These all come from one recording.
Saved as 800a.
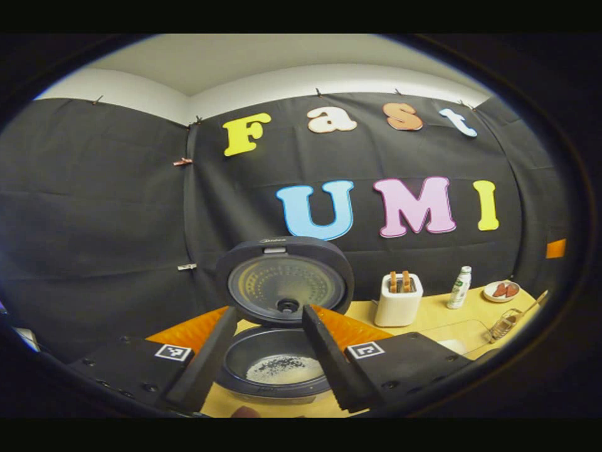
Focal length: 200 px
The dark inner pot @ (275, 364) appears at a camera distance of 32.8 cm.
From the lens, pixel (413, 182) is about 76.7 cm away.
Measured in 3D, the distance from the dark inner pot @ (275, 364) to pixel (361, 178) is 80.7 cm.
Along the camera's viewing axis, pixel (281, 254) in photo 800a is 27.6 cm out.
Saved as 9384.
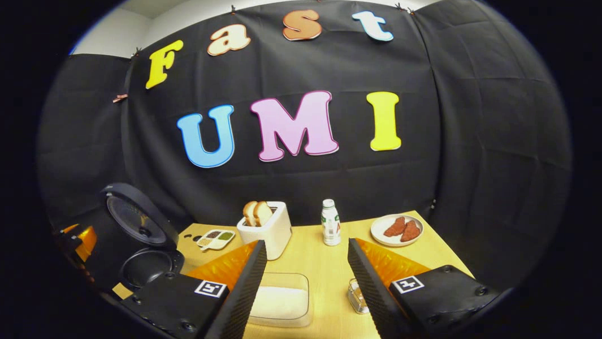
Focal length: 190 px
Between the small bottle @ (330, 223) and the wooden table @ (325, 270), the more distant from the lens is the small bottle.
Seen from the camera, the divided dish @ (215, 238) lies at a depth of 68.8 cm.
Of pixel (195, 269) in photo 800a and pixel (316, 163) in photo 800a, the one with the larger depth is pixel (195, 269) in photo 800a.
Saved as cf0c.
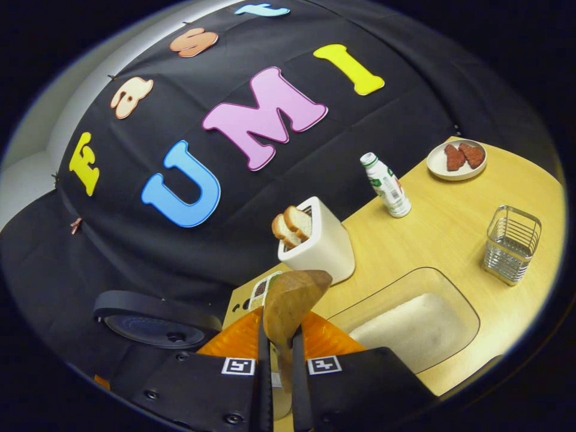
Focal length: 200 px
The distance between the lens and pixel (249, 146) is 62.2 cm.
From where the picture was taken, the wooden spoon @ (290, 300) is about 8.8 cm away.
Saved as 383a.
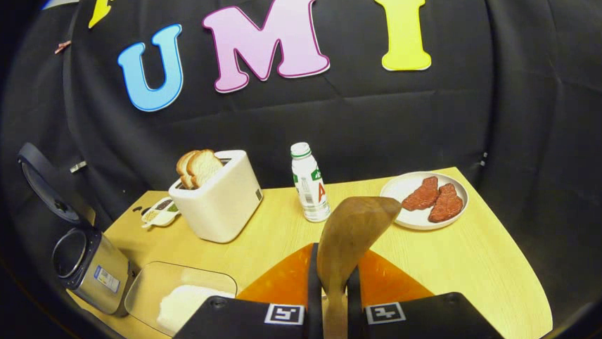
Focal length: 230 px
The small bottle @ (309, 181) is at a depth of 46.8 cm.
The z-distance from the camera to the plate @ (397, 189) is 53.4 cm.
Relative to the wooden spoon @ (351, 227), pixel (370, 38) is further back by 44.4 cm.
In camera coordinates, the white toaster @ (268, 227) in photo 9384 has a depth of 54.5 cm.
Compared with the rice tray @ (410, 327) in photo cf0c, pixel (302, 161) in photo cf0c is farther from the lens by 43.9 cm.
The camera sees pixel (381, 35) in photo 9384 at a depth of 66.6 cm.
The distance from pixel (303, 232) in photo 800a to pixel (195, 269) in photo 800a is 65.2 cm.
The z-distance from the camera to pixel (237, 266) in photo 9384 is 9.9 cm.
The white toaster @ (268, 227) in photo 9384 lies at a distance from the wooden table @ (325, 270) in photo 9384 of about 24.5 cm.
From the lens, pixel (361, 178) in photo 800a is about 82.0 cm away.
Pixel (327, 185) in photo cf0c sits 69.0 cm from the camera.
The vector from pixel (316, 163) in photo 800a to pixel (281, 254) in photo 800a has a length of 68.6 cm.
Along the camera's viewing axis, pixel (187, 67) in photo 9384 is 67.7 cm out.
